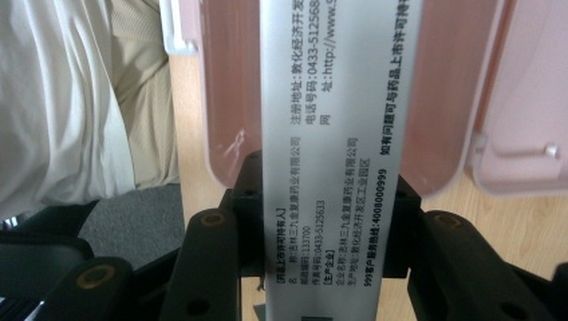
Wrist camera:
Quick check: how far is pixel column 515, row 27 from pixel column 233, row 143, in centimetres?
27
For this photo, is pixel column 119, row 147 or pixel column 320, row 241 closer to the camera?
pixel column 320, row 241
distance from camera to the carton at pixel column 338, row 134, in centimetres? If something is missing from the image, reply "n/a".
6
